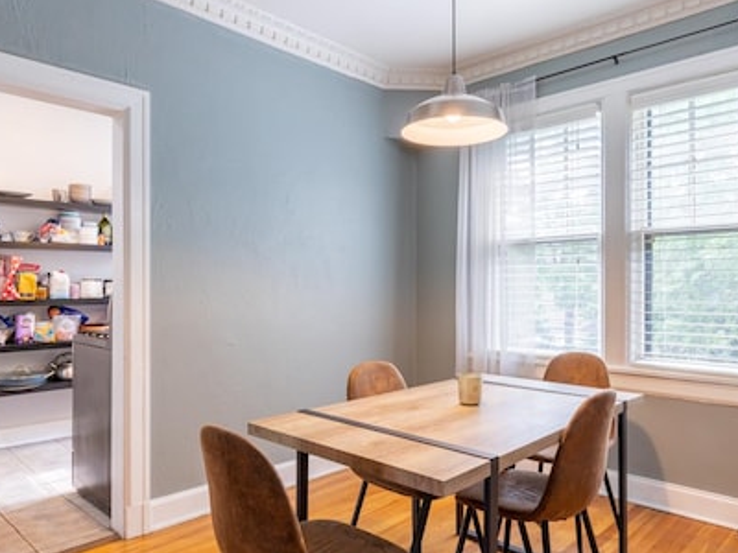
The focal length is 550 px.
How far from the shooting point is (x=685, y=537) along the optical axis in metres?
2.61

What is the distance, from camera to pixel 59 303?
180 inches

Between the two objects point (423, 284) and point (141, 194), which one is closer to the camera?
point (141, 194)

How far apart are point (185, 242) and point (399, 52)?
192 cm

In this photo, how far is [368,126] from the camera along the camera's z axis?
396cm

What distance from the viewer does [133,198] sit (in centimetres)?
275

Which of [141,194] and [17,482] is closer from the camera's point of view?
[141,194]

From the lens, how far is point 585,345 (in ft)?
10.9

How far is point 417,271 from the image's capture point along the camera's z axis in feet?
13.9

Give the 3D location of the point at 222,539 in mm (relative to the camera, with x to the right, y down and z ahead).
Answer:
(-378, 682, 1416)

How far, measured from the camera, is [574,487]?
1.68 m

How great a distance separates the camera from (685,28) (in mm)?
2968

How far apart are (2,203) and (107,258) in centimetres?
90

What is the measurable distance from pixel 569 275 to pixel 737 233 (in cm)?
93

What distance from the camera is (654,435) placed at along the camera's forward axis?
9.80 feet

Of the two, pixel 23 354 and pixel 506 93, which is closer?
pixel 506 93

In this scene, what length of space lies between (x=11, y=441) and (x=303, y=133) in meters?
3.33

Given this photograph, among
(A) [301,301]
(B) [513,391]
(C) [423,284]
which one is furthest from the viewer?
(C) [423,284]

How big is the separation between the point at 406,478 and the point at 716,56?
279 centimetres

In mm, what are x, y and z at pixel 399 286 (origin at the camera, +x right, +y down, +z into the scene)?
(237, 83, 4174)

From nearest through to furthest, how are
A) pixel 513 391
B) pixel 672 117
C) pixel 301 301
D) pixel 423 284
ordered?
pixel 513 391 < pixel 672 117 < pixel 301 301 < pixel 423 284

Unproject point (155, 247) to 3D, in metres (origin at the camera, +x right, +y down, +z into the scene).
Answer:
(-1.07, -0.14, 2.84)

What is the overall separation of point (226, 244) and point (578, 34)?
244 cm
